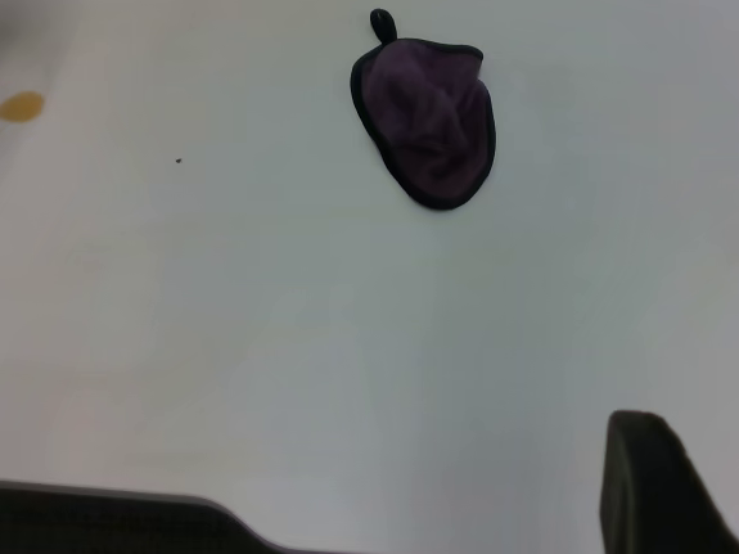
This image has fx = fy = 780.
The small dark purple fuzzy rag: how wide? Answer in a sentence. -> That'd be about 12.5cm.
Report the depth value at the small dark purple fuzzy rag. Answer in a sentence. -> The camera is 59.5cm from the small dark purple fuzzy rag.
